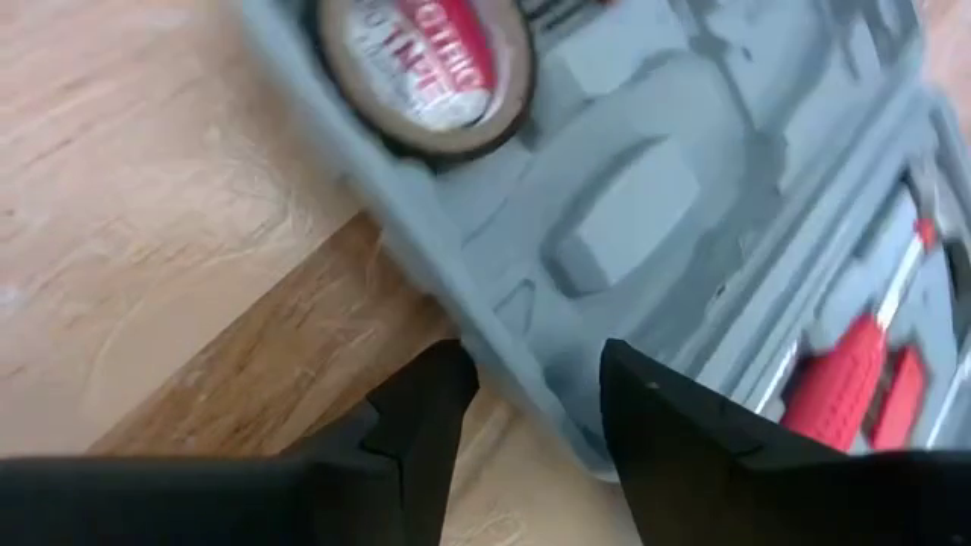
Query: Report fingertip-to-tool case at pixel (683, 220) range. A rough figure will do.
Result: 2 in.
Query: Gripper needs to go left or right to reach the tape roll at pixel (430, 59)?
Result: Left.
Query: Is it an upward or downward move in the gripper's image to point at the tape roll at pixel (430, 59)?
Result: Up.
